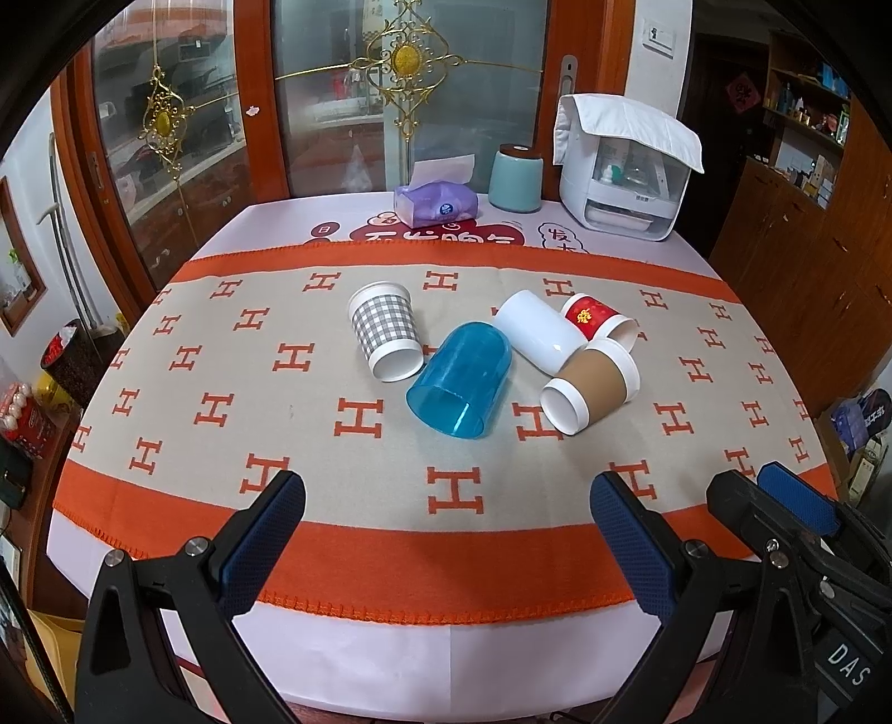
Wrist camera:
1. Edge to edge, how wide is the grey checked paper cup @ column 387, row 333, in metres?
~0.058 m
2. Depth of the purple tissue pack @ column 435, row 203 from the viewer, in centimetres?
~55.4 cm
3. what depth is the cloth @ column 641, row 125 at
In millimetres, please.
~424 mm
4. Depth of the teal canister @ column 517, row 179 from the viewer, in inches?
~23.2 in
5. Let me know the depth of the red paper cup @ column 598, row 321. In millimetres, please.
~340 mm
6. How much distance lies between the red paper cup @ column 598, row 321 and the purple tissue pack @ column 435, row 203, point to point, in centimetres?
~37.5 cm
